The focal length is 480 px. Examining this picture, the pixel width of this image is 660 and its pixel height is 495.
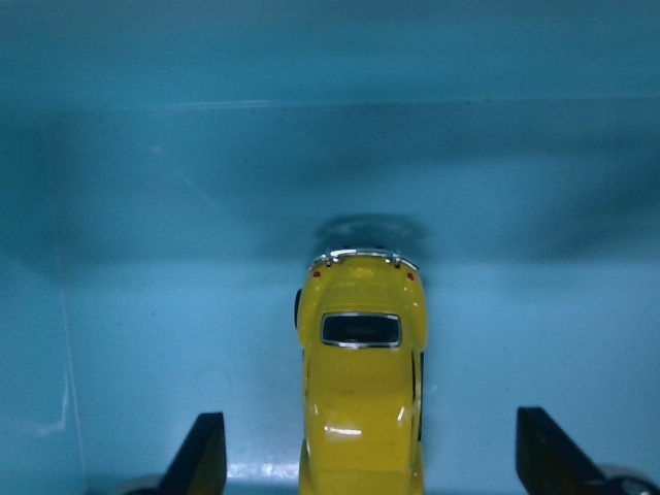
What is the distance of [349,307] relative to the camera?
164 millimetres

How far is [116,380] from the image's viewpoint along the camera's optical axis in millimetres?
206

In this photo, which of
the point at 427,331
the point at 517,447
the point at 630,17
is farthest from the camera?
the point at 427,331

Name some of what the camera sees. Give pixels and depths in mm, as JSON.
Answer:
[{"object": "yellow beetle car", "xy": [363, 392], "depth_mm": 160}]

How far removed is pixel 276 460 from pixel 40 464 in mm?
95

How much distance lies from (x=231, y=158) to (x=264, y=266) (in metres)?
0.04

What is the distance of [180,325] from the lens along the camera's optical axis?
0.20 metres

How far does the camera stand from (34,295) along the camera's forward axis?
0.19 metres

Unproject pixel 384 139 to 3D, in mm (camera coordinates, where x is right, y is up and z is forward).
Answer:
(18, 39, 178)

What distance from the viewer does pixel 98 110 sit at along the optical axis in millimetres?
186

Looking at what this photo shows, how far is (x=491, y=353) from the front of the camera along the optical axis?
0.613 feet

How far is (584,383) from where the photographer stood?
0.18 metres

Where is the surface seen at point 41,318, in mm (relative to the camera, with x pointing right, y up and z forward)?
(-118, -30, 191)

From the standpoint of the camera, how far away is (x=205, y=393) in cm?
20.3

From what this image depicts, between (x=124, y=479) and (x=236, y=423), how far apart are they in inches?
2.41

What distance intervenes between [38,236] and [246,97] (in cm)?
10.0

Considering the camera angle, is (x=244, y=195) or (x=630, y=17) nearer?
(x=630, y=17)

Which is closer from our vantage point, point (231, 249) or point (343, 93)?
point (343, 93)
